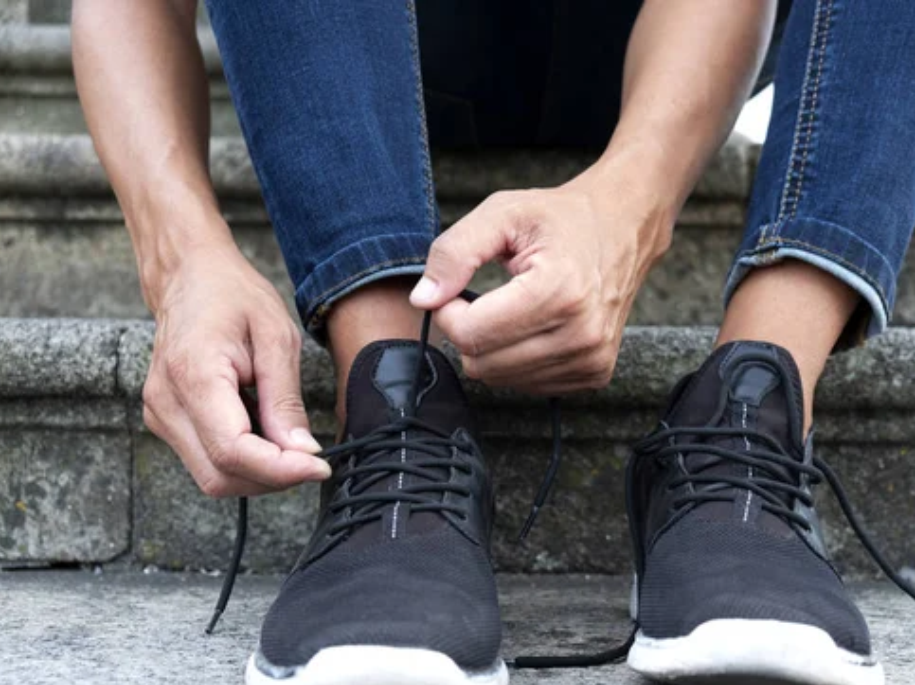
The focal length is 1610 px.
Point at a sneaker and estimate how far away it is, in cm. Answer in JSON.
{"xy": [391, 557], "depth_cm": 70.2}
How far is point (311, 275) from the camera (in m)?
0.79
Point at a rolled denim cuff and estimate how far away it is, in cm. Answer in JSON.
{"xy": [825, 258], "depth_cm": 77.2}
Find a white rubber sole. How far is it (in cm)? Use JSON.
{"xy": [377, 682], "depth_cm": 63.3}
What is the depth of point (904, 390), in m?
0.94
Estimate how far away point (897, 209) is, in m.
0.78
